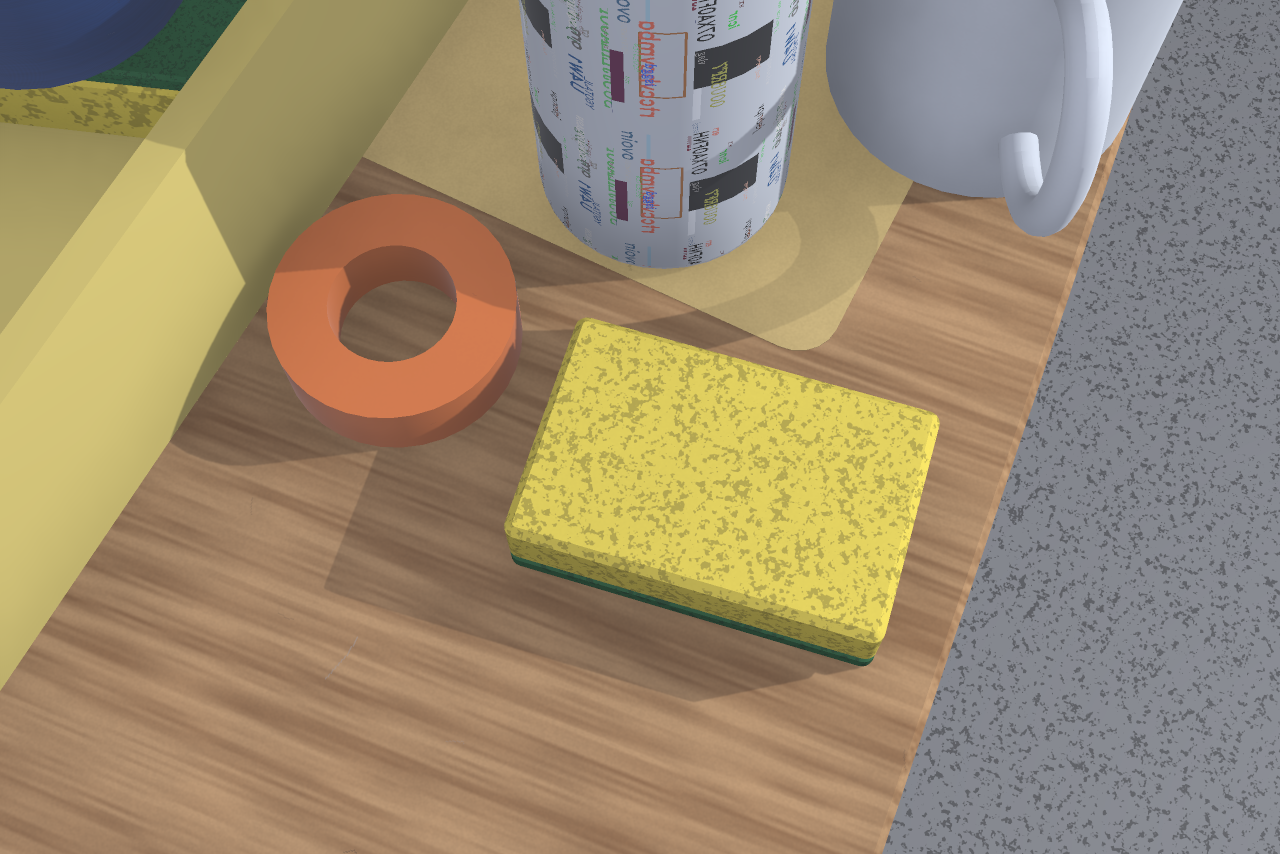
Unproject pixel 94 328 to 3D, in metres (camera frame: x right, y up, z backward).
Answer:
(-0.117, 0.021, -0.354)

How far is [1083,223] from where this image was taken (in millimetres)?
433

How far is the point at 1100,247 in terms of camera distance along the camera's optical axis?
4.457ft

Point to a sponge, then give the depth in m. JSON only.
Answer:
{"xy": [723, 490], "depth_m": 0.379}

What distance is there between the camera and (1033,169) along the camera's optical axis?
15.91 inches

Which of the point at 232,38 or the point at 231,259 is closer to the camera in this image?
the point at 232,38

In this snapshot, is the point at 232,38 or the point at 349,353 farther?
the point at 349,353

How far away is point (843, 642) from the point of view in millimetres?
373

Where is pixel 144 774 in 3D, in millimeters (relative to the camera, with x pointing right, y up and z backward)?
(-114, -80, -380)

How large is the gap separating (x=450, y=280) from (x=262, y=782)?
12.9 centimetres

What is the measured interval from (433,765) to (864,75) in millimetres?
201

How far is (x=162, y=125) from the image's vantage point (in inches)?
14.10

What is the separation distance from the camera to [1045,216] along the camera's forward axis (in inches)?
14.75

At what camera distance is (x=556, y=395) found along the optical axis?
389 mm

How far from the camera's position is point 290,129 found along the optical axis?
397 millimetres

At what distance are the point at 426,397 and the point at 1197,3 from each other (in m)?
1.243

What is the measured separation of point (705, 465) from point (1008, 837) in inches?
34.71
